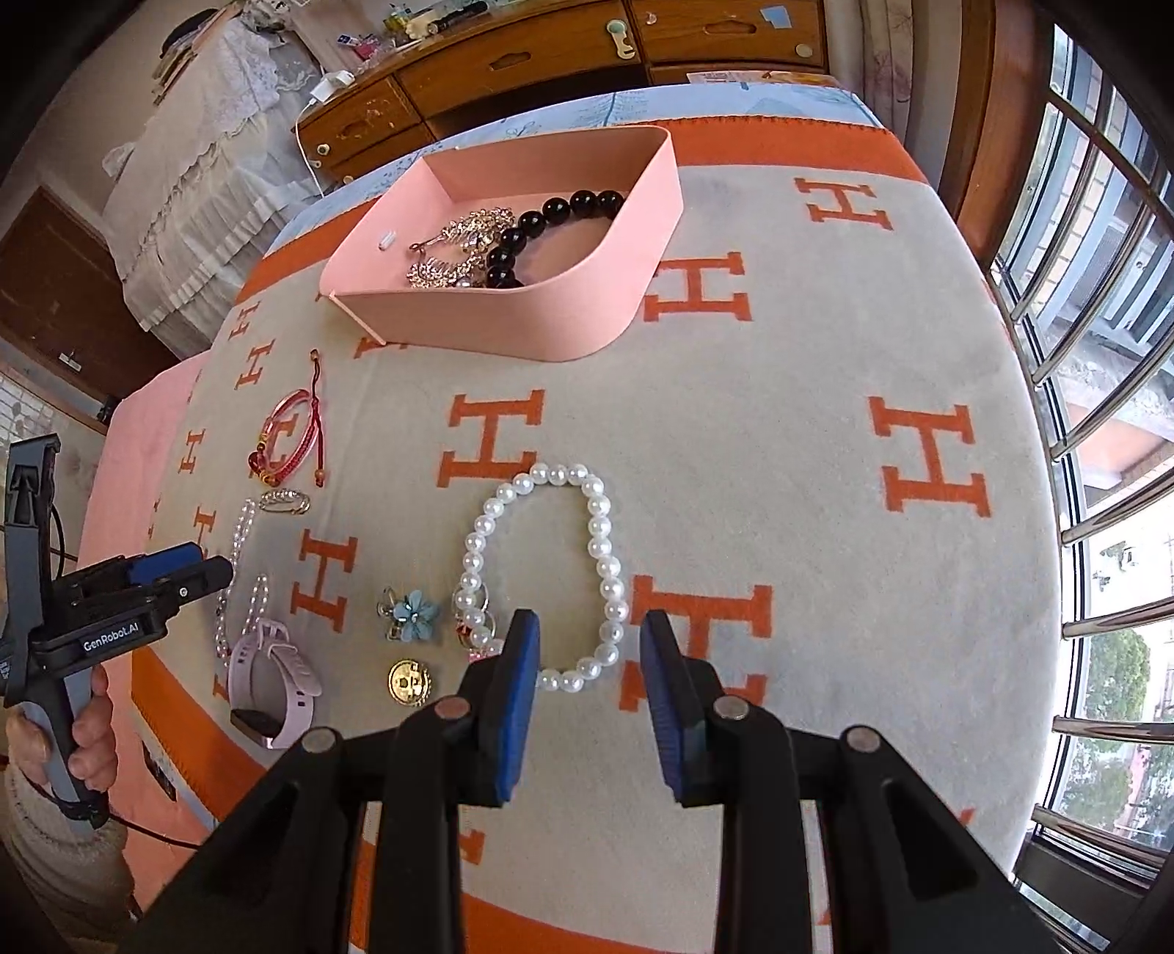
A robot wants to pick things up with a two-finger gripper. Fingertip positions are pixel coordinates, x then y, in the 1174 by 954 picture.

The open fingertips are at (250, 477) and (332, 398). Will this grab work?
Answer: Yes

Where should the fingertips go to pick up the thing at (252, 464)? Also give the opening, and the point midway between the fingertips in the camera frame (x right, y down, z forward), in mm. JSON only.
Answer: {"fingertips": [[288, 448], [289, 491]], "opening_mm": 31, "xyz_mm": [-176, -22, 221]}

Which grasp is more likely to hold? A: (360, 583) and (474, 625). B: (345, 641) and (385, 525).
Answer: A

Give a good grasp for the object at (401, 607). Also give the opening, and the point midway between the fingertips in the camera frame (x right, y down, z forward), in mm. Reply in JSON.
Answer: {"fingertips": [[403, 669], [415, 564]], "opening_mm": 43, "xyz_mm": [-71, 44, 164]}

